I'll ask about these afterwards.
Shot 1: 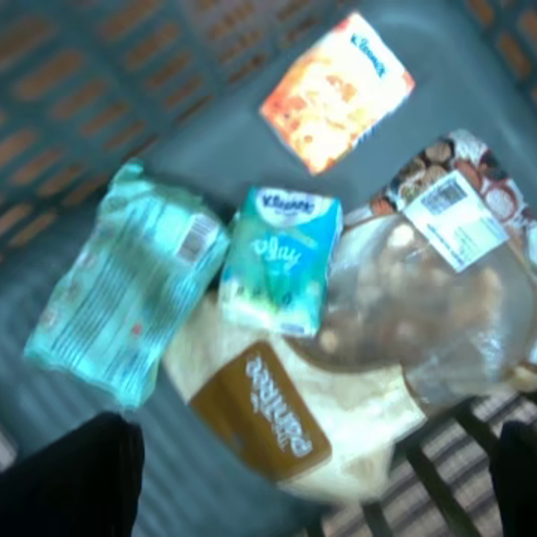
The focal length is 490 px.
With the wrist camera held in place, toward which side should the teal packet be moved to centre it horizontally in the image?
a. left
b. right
b
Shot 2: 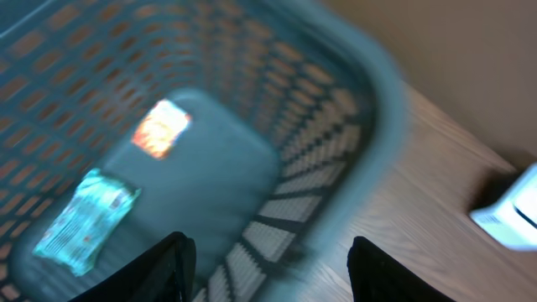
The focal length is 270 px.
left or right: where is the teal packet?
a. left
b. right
a
